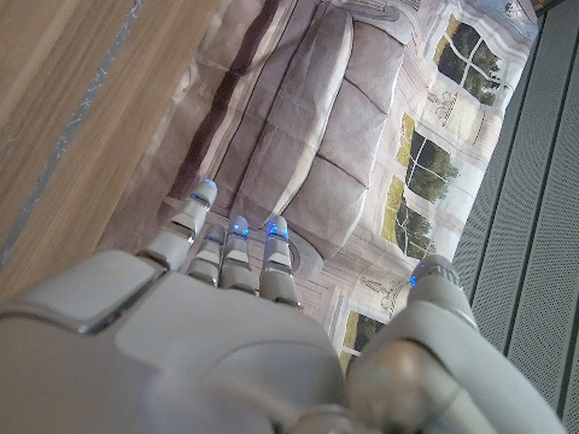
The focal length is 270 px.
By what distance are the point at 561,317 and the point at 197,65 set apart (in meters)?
1.48

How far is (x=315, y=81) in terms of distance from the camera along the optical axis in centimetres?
59.2

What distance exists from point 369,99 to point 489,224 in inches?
47.10

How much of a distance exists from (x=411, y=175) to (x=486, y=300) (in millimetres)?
916

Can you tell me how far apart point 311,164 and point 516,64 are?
0.78 meters

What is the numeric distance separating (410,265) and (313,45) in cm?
53.3

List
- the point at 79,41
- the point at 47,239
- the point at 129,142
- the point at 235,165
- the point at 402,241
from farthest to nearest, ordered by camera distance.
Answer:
the point at 402,241 > the point at 235,165 > the point at 129,142 > the point at 47,239 > the point at 79,41

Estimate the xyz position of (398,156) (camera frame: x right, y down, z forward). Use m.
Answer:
(0.268, -0.139, 0.695)

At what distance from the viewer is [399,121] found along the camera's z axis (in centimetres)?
71.3

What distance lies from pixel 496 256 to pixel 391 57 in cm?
113.9

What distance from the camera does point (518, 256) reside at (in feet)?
4.25

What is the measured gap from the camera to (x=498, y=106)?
0.85m

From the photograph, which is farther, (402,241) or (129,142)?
(402,241)

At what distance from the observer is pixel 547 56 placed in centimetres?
164.0

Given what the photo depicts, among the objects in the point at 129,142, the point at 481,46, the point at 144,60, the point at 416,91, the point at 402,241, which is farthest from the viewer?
the point at 481,46

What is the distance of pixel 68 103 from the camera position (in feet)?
0.76

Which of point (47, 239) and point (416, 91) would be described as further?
point (416, 91)

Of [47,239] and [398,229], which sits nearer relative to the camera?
[47,239]

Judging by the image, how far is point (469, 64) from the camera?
33.30 inches

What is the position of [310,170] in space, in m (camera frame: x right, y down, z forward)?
(0.041, -0.088, 0.561)

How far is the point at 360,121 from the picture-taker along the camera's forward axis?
63.7 cm

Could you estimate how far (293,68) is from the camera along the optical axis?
0.59 meters

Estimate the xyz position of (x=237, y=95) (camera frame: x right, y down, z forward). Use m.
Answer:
(-0.110, -0.230, 0.552)
